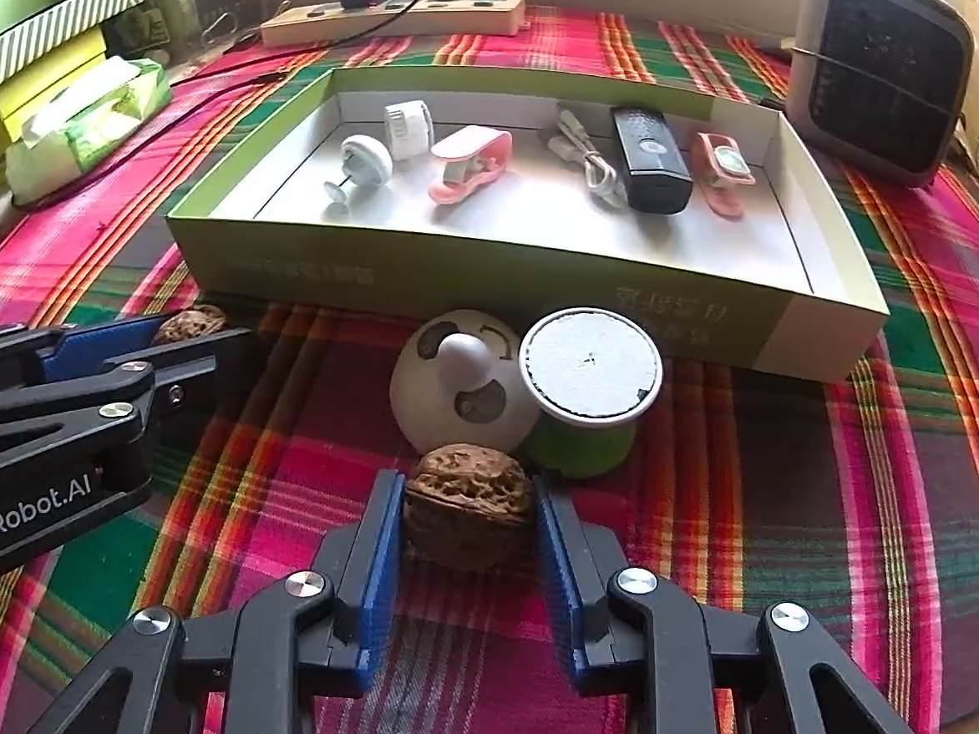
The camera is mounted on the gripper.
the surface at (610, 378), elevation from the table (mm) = 31
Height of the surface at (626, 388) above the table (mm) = 31
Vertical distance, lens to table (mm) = 123
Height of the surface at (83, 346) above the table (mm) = 34
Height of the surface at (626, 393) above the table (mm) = 31
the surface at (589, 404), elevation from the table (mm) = 31
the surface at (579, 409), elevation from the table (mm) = 31
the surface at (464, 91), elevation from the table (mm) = 23
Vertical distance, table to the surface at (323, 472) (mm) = 0
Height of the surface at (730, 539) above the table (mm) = 0
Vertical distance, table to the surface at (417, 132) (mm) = 21
